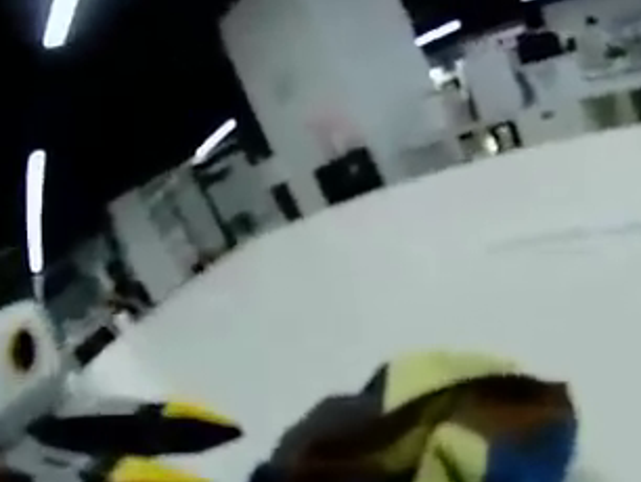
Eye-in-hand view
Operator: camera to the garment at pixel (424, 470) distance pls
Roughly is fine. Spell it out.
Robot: Sixteen centimetres
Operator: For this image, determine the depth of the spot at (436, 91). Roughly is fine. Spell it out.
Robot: Two hundred forty-six centimetres
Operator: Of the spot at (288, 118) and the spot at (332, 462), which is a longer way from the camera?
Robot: The spot at (288, 118)
